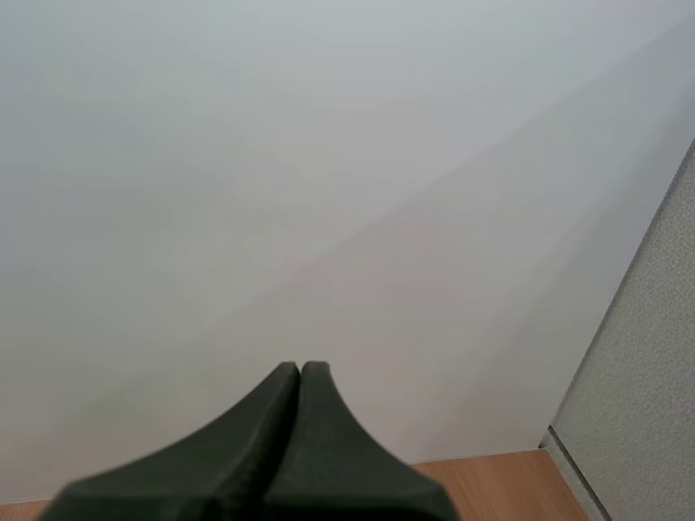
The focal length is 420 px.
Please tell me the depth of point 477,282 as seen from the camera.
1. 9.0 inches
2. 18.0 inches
2

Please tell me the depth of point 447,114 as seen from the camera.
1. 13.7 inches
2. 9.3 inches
1

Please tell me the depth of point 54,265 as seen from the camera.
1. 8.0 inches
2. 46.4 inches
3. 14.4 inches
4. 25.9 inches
3

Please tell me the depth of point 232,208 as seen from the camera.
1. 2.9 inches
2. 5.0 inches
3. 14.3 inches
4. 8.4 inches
3

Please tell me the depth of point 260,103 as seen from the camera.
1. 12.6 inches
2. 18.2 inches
1

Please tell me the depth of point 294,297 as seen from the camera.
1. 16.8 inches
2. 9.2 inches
1

